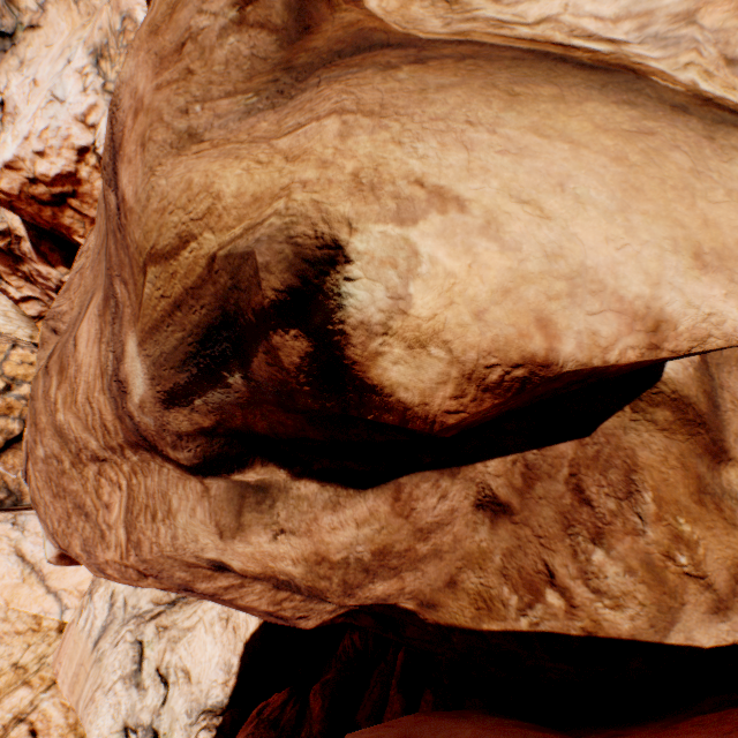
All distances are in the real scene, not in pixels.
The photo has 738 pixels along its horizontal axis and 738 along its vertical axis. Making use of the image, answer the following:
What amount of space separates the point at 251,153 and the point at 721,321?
11.7ft

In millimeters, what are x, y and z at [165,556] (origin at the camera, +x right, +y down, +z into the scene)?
(-3245, 2987, 5883)

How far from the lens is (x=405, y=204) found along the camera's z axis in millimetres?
2406

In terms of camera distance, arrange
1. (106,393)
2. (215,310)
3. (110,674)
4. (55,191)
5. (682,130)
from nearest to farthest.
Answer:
1. (682,130)
2. (215,310)
3. (106,393)
4. (110,674)
5. (55,191)

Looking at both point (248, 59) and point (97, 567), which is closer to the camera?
point (248, 59)

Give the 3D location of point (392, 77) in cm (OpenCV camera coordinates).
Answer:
(19, -240, 304)

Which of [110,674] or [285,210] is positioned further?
[110,674]

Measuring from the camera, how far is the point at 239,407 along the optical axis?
383cm

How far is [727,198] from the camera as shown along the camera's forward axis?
7.47 ft

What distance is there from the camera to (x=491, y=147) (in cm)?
250

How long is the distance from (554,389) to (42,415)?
781 cm

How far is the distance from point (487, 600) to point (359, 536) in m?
1.78

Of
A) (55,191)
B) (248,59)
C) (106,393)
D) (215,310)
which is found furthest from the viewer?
(55,191)

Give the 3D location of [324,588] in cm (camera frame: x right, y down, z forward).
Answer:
(-58, 288, 484)

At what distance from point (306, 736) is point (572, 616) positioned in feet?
34.8

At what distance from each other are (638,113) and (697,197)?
0.77 metres

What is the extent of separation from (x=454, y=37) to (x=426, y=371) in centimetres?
315

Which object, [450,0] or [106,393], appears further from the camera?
[106,393]

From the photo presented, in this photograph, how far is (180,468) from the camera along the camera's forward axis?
5.58m

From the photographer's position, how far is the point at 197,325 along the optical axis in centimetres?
363

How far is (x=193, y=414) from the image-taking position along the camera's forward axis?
4.27 metres

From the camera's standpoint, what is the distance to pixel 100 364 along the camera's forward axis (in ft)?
18.2

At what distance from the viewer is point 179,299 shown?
3.63 m
